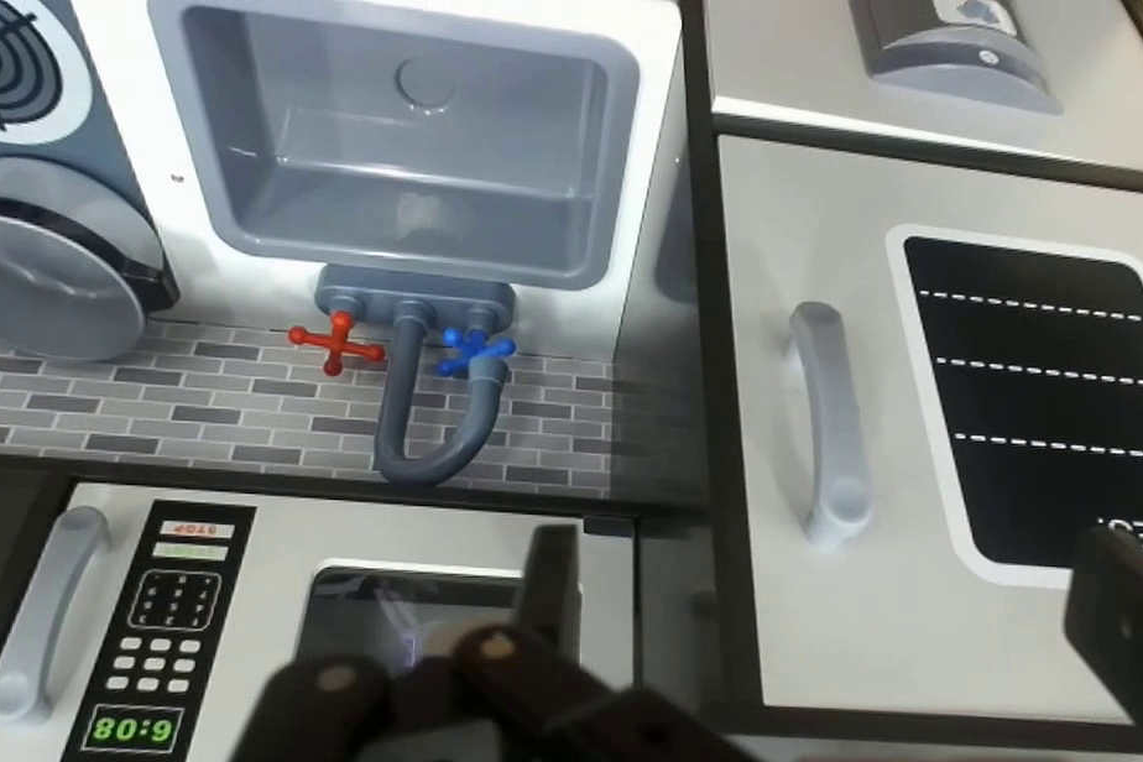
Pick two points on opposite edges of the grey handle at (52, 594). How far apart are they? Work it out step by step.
Physical size ≈ 9.6 cm
Edge pixels: (11, 721), (81, 506)
Size in the image = √((81 - 11)² + (721 - 506)²) = 226 px
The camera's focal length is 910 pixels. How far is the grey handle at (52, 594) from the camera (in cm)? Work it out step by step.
Depth = focal length · physical size / size in the image = 910 · 9.6 / 226 = 38.7 cm
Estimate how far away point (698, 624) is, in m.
0.318
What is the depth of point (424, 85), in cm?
58.5
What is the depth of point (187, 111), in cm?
51.5
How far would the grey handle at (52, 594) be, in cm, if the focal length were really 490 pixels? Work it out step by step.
Depth = focal length · physical size / size in the image = 490 · 9.6 / 226 = 20.8 cm
